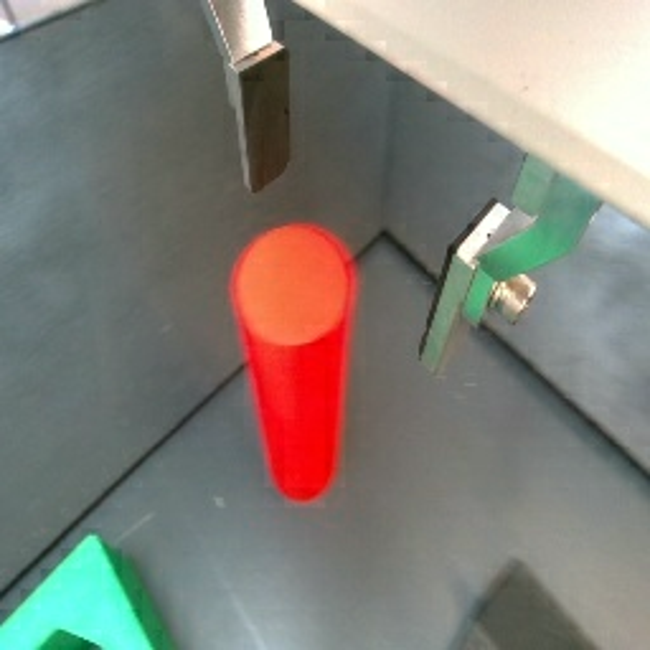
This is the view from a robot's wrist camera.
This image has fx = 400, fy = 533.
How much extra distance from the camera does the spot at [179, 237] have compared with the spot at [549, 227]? 19.4 centimeters
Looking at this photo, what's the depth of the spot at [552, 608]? 21.7 centimeters
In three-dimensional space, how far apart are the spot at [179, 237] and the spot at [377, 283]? 17.4 centimeters
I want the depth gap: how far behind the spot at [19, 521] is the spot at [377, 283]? 11.8 centimeters
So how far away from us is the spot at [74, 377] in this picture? 25.7 centimeters
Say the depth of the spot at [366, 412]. 30.7 centimeters
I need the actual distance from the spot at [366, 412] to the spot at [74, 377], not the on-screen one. 20.4 centimeters
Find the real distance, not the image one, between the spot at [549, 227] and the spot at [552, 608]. 19.8 centimeters
